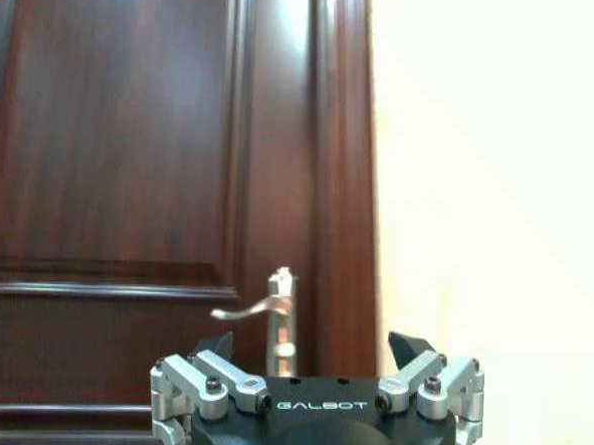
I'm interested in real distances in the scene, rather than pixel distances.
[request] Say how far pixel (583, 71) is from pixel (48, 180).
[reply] 855 mm
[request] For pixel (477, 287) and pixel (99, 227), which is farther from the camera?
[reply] pixel (99, 227)
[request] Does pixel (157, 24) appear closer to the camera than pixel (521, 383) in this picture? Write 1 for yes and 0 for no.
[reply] 0
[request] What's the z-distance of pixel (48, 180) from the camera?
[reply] 530 mm
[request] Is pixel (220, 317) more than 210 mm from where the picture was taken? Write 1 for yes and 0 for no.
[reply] 1
